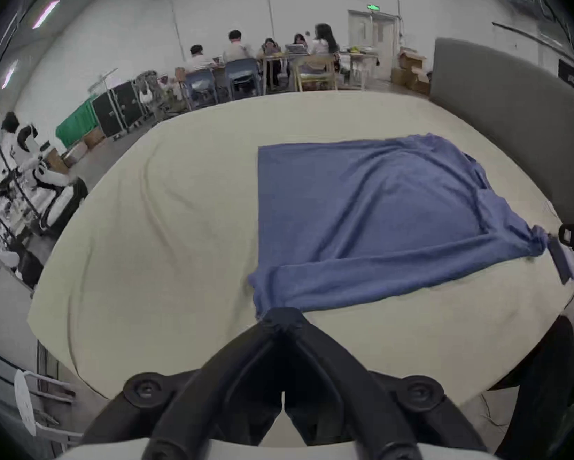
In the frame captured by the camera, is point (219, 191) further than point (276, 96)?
No

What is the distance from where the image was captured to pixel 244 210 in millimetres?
395

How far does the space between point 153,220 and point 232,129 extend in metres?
0.495

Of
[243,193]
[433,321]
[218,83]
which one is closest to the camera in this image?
[433,321]

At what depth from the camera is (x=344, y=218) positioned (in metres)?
0.348

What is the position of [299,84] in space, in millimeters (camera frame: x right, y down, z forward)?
(174, -2046, 2295)

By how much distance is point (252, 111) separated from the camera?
86.2cm

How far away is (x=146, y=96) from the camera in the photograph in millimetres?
2378

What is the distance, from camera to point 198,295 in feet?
0.917

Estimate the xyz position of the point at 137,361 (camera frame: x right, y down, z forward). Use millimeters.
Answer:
(-234, 210, 206)

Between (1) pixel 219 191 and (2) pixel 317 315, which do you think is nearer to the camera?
(2) pixel 317 315

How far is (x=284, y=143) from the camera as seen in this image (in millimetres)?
572

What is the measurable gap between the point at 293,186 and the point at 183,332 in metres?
0.349

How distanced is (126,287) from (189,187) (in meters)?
0.295

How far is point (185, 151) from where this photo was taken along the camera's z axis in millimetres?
642

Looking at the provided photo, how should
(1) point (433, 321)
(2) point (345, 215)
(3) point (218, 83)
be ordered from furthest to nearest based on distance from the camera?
(3) point (218, 83)
(2) point (345, 215)
(1) point (433, 321)

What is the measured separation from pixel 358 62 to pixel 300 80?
109.0 centimetres

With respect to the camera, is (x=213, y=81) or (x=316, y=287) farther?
(x=213, y=81)

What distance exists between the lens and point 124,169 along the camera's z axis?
0.662m

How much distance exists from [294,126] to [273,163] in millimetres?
277

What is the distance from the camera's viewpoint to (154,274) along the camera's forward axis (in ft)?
1.013

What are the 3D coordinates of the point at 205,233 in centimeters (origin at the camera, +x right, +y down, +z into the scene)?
(-15.7, 0.8, 36.4)

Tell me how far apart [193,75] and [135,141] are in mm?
1630
